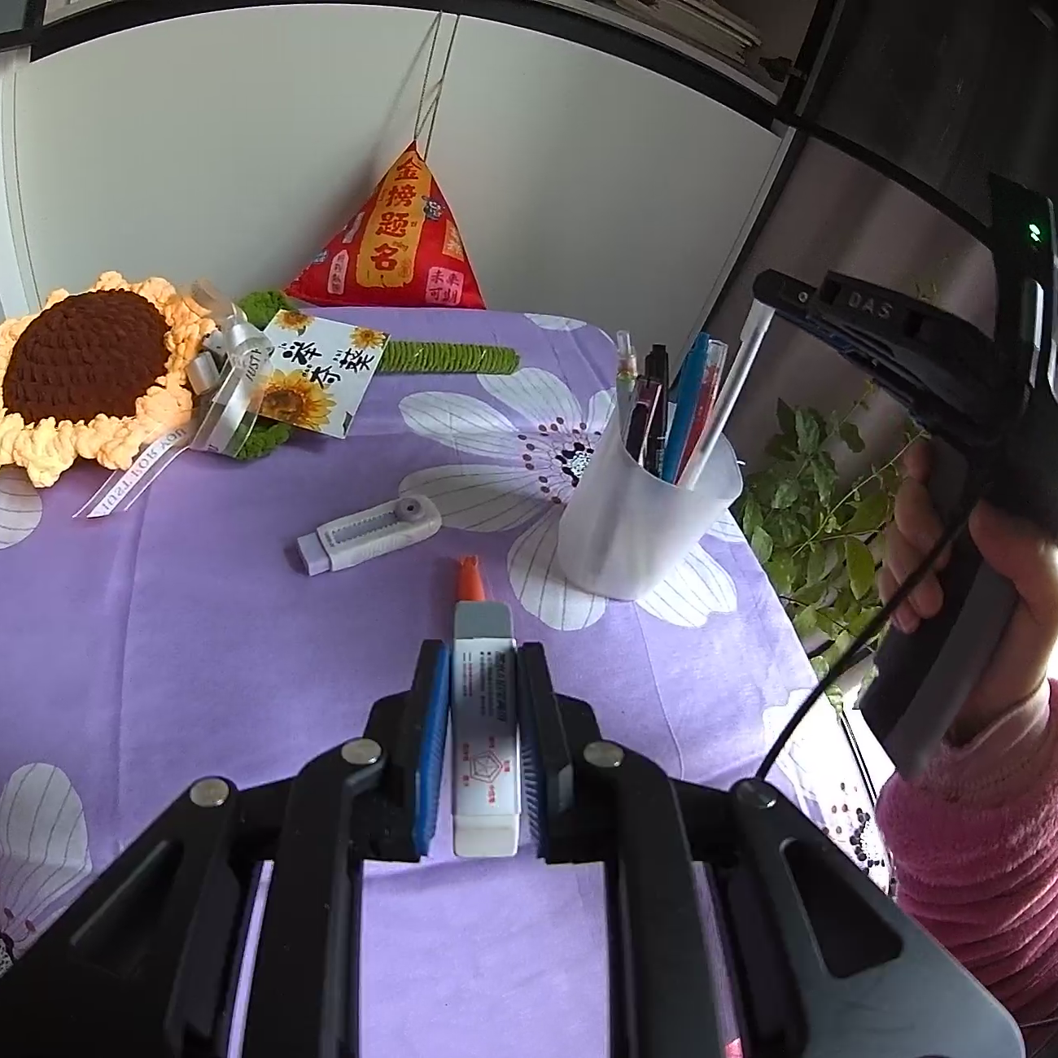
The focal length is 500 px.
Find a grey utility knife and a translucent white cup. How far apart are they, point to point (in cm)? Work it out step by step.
Grey utility knife: pixel (369, 536), depth ≈ 25.2 cm
Translucent white cup: pixel (640, 530), depth ≈ 23.3 cm
Difference across the image ≈ 13.4 cm
Depth difference = 25.2 - 23.3 = 1.9 cm
Straight-line distance = √(difference across the image² + depth difference²) = √(13.4² + 1.9²) = 13.5 cm
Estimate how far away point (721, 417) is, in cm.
23.8
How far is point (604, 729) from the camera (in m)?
0.230
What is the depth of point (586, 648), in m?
0.259
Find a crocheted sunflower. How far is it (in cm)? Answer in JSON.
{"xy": [78, 375], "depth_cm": 21.1}
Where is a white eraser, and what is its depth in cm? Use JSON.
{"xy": [483, 732], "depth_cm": 10.7}
